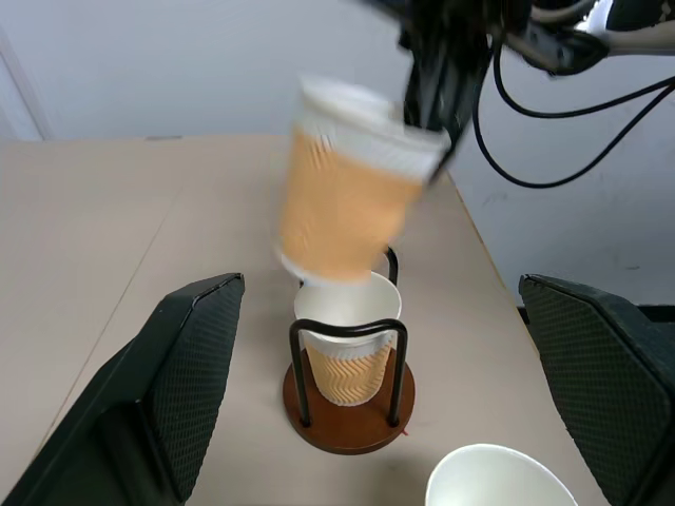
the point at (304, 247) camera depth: 222 mm
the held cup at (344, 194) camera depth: 196 mm
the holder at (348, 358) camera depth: 264 mm
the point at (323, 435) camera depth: 298 mm
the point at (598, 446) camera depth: 72 mm
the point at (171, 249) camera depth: 487 mm
